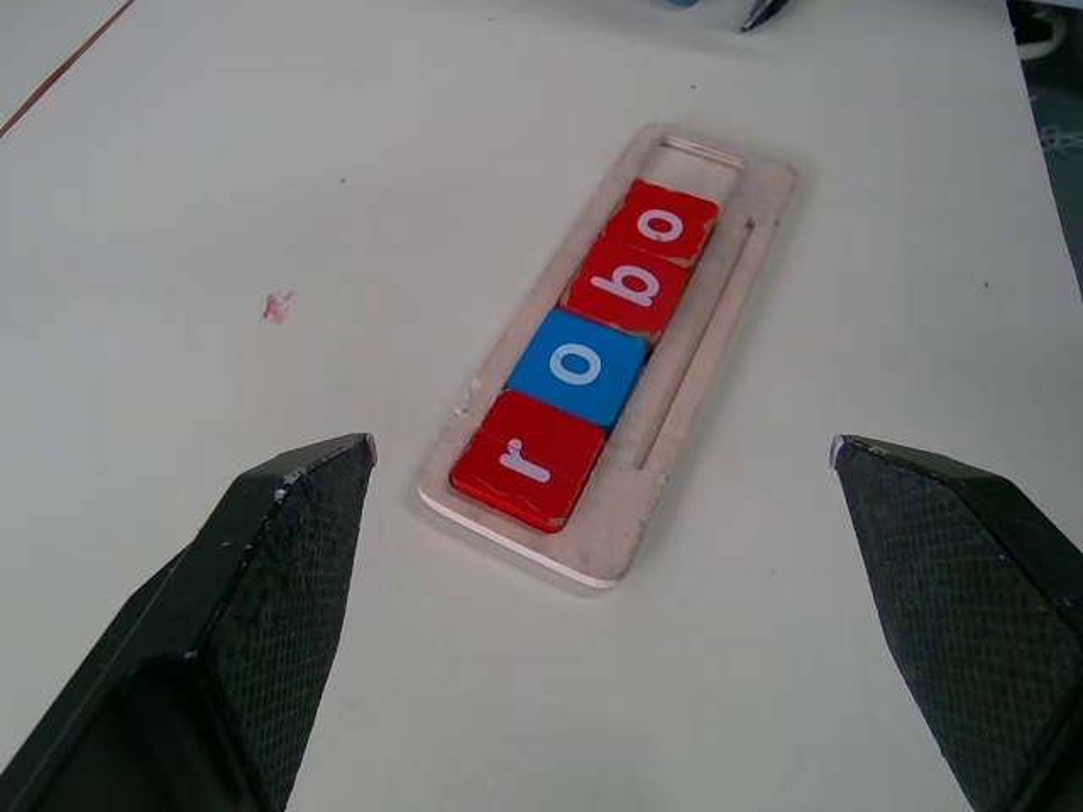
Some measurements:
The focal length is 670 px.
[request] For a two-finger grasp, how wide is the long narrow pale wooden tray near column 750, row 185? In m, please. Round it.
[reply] 0.06
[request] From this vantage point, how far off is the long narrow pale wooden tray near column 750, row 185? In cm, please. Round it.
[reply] 24
